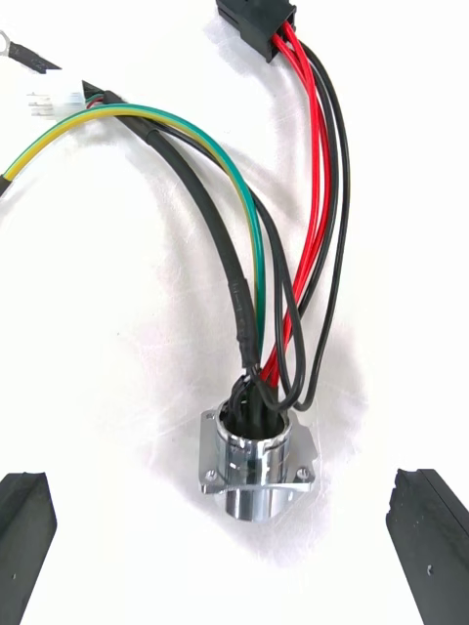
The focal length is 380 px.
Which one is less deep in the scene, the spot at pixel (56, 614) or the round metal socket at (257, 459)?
The round metal socket at (257, 459)

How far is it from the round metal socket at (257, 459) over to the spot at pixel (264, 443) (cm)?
0.5 cm

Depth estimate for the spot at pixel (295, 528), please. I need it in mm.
135 mm

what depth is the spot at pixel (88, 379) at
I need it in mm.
145 mm

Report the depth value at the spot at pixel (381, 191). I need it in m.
0.132 m

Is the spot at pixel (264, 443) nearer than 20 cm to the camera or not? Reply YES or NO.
YES

